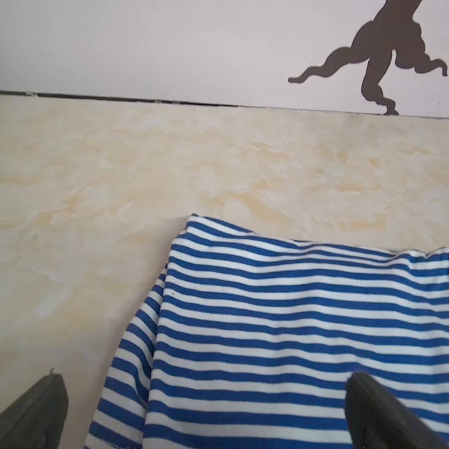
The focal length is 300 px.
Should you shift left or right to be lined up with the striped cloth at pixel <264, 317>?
My answer: right.
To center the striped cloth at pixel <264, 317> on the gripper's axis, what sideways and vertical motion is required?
Move 4 centimetres to the right and 5 centimetres down.
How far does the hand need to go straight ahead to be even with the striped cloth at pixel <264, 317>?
Around 9 centimetres to go.
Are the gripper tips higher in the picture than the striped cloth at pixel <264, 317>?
No.
